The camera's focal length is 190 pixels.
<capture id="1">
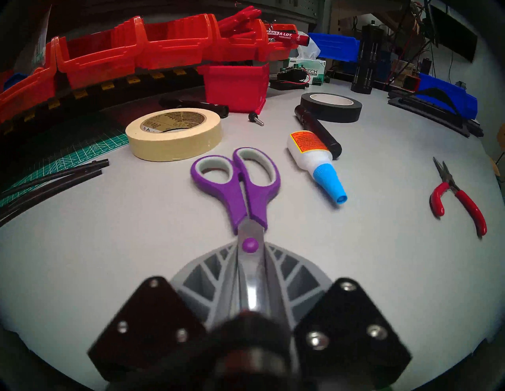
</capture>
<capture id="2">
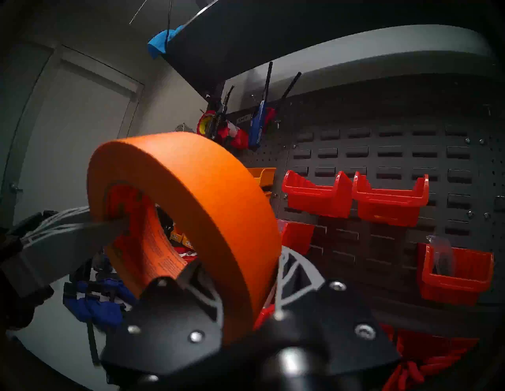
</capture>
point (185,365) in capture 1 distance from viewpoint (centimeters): 4.3
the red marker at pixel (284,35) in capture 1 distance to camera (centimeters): 33.0
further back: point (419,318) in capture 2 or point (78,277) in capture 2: point (78,277) in capture 2
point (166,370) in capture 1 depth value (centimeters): 4.1
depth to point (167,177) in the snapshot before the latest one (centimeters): 17.9
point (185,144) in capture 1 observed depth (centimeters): 19.5
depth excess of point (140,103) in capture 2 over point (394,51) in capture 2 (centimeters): 154.6
